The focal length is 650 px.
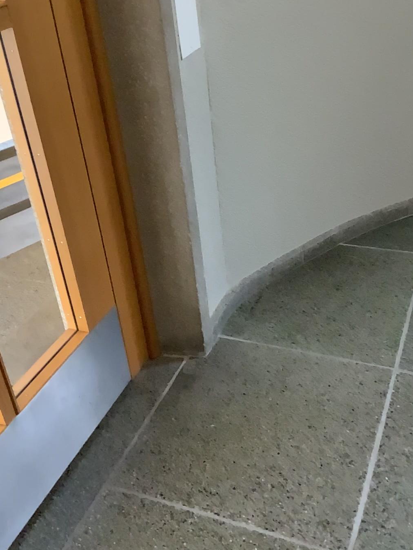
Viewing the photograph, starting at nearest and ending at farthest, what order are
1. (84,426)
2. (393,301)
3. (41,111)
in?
(41,111)
(84,426)
(393,301)

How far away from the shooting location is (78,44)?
5.40 ft

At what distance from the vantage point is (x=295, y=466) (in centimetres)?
181

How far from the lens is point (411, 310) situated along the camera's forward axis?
92.4 inches

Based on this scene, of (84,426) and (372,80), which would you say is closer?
(84,426)

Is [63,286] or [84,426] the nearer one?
[63,286]

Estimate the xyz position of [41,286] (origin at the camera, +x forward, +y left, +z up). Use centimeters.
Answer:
(273, 69, -4)

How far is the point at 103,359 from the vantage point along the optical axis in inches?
78.1

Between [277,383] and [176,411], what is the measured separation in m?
0.33

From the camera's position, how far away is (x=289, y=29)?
85.7 inches

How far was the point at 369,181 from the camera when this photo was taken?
9.03 feet

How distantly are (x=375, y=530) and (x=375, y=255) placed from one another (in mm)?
1301

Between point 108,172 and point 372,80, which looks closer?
point 108,172

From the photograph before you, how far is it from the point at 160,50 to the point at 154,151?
0.28m

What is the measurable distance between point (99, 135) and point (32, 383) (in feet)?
2.27

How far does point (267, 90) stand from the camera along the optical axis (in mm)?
2219

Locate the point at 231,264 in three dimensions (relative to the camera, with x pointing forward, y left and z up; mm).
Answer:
(2415, -93, 40)

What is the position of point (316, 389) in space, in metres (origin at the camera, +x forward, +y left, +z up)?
(2.05, -0.35, -0.36)

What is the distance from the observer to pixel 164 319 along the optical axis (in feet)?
7.16

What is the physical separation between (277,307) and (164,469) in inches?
32.2

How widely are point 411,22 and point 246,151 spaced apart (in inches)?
34.3

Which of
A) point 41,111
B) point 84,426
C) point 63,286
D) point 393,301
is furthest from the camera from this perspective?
point 393,301

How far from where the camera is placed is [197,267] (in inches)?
81.2
